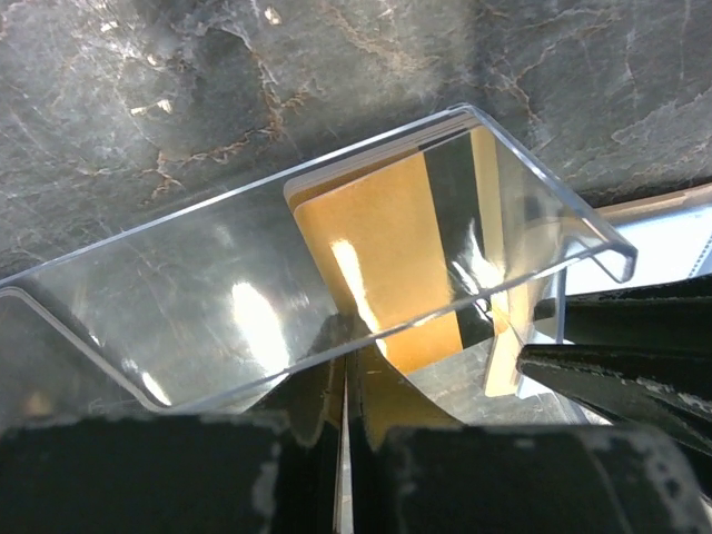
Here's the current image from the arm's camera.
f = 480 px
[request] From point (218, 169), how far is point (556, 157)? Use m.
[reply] approx 0.098 m
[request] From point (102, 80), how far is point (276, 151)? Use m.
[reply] approx 0.041 m
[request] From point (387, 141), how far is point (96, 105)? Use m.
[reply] approx 0.070 m
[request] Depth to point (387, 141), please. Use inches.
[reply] The camera is 5.1 in from point (387, 141).
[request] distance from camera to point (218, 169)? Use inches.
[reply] The depth is 4.8 in.
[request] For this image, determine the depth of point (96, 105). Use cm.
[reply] The camera is 10.6 cm from point (96, 105).
